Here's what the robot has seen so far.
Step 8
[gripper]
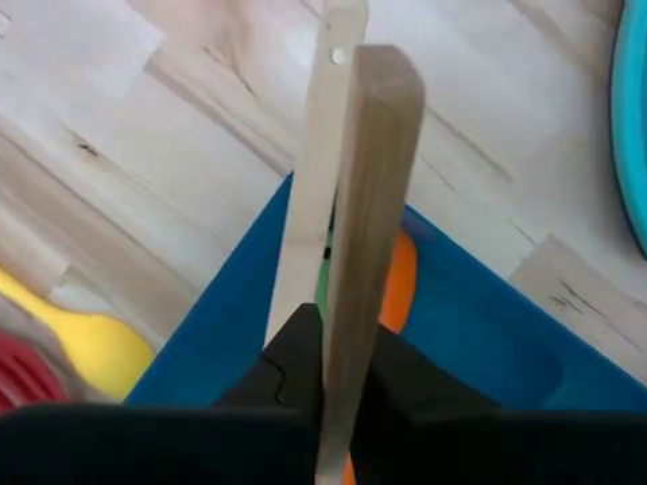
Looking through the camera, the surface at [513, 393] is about twenty-four centimetres away.
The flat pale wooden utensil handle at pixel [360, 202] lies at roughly five centimetres from the camera.
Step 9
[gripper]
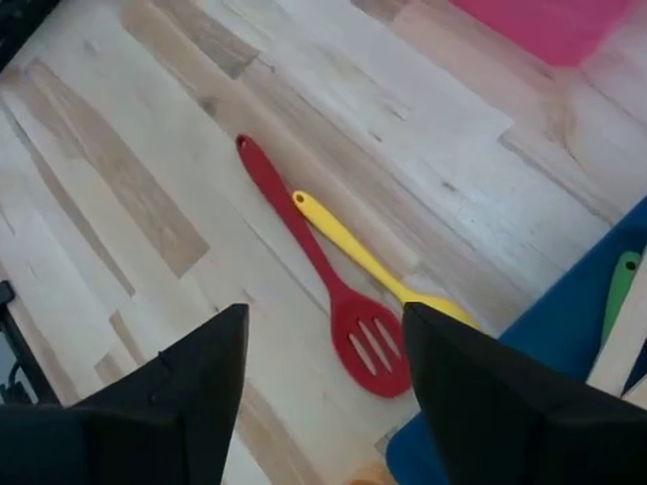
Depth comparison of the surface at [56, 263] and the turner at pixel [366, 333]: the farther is the surface at [56, 263].
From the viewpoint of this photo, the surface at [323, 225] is thirty-eight centimetres away.
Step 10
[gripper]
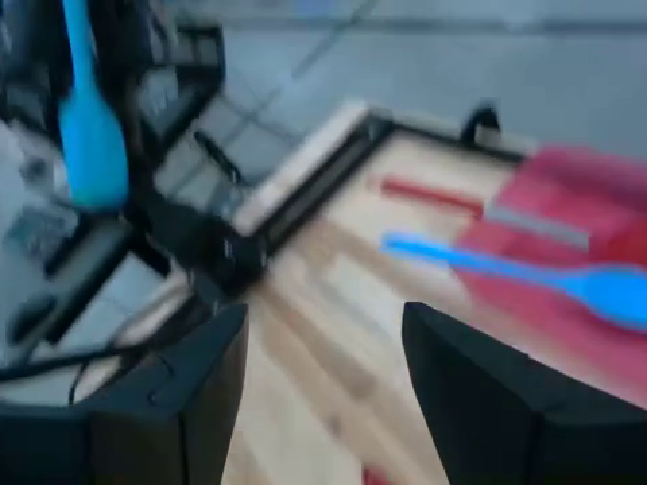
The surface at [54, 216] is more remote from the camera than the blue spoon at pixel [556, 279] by fifty-nine centimetres.
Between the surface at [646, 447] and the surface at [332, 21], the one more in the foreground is the surface at [646, 447].
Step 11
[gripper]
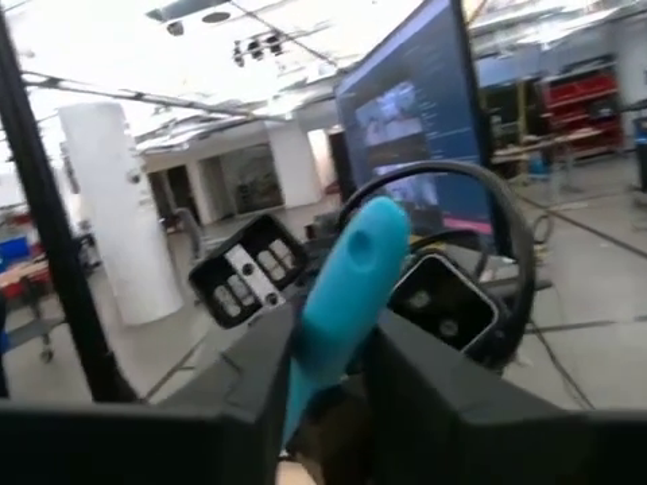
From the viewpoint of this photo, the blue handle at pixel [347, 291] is nine centimetres away.
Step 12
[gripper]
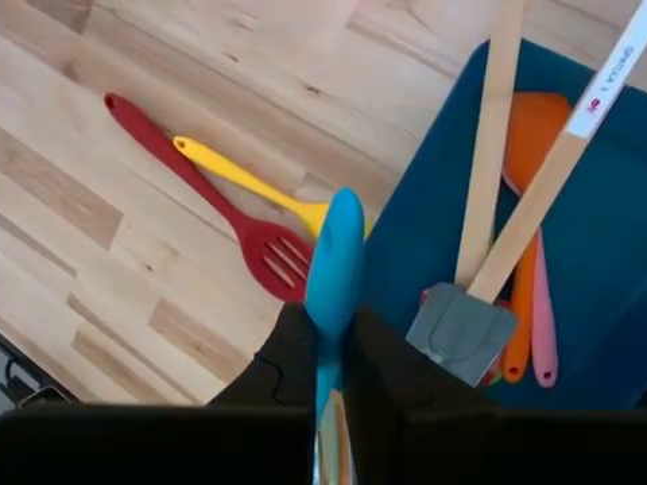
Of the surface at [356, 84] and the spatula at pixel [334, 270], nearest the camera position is the spatula at pixel [334, 270].
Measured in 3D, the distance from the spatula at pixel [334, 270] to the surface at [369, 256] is twenty-seven centimetres.
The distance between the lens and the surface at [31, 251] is forty-six centimetres.
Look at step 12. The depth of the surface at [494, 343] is thirty-two centimetres.
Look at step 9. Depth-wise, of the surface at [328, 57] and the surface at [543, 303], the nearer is the surface at [543, 303].
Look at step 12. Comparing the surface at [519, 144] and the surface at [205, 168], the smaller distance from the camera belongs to the surface at [519, 144].
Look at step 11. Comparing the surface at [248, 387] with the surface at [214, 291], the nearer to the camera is the surface at [248, 387].
